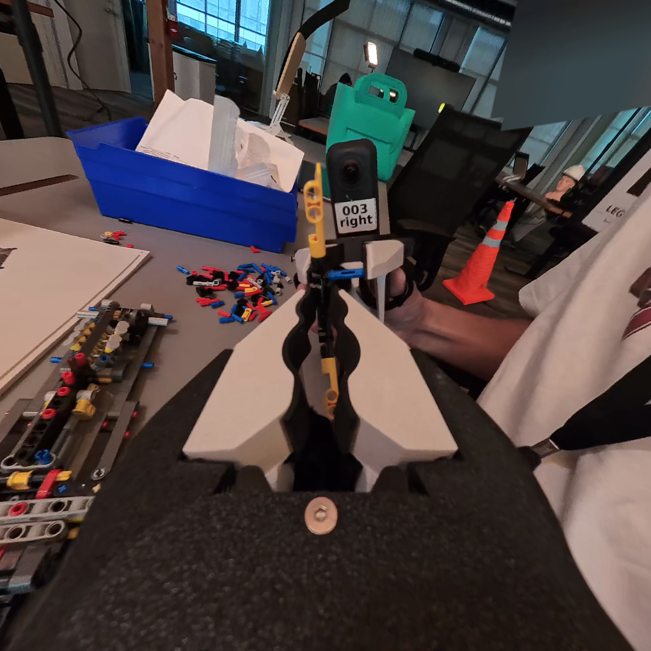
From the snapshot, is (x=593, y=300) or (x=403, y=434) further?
(x=593, y=300)

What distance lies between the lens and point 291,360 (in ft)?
0.31

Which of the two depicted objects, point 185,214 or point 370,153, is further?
point 185,214

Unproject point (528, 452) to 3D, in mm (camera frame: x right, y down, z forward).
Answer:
(160, 100, 215)

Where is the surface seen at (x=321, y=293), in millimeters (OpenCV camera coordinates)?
(-2, -16, 135)

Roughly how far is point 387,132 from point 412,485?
129.8 centimetres

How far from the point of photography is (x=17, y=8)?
1.505 feet

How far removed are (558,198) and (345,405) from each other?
4.18 metres

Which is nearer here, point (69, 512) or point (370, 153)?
point (69, 512)

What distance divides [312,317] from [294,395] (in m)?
0.05

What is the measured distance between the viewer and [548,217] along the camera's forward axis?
3274 mm

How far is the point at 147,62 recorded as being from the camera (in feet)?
13.96

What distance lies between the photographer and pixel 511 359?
294 millimetres

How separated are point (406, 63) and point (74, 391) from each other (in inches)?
267.47

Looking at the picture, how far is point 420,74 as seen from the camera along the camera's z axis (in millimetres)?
4859

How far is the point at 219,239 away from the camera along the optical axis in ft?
1.43

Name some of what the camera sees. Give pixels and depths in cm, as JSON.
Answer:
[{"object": "half-built chassis", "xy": [70, 405], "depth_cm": 18.1}]

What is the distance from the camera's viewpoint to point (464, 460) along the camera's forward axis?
63 mm
